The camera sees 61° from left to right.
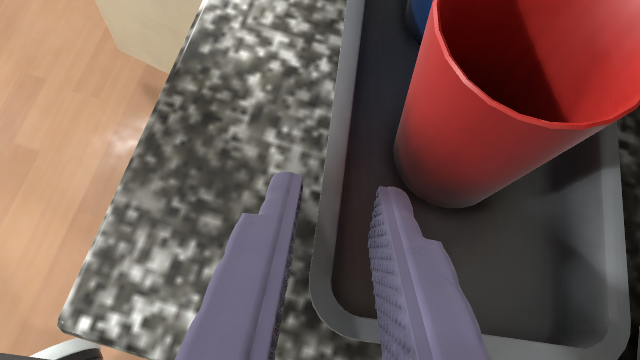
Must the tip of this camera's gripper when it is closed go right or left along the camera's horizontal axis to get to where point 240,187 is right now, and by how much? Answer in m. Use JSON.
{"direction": "left", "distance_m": 0.043}

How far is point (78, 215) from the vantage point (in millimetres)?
1155

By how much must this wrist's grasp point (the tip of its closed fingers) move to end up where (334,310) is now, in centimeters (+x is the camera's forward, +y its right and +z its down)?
(-1.2, -0.1, 3.6)

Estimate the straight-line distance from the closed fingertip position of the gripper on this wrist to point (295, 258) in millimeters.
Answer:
49

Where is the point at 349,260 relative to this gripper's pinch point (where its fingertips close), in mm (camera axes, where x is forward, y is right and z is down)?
(36, 7, 25)

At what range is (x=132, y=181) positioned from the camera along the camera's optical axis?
25.3 centimetres

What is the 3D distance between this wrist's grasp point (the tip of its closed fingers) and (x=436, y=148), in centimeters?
4.4

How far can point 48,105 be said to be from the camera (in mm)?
1236

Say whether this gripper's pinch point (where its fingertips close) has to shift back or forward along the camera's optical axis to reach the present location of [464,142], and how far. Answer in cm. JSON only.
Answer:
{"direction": "back", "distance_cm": 2.4}

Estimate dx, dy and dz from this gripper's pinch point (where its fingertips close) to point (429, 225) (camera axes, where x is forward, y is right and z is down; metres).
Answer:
(0.044, 0.044, 0.010)

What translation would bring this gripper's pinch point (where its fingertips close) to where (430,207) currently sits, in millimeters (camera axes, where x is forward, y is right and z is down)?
(48, 46, 2)

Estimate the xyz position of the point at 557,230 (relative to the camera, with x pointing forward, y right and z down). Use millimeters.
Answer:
(251, 109, 23)

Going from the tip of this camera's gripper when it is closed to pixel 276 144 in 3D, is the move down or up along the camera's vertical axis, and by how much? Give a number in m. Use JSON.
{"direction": "up", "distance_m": 0.028}

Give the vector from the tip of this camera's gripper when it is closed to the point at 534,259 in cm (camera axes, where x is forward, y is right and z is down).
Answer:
(4.2, 9.2, 2.5)

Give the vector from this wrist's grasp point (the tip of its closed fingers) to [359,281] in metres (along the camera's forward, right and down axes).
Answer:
(0.033, 0.011, 0.034)

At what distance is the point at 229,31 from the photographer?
285 millimetres

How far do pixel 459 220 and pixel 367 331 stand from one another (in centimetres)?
8.5

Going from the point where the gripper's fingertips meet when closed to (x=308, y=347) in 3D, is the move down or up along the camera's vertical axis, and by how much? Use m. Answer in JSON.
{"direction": "down", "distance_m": 0.061}

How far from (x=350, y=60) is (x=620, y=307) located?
0.142 metres

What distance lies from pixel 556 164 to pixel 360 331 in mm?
135
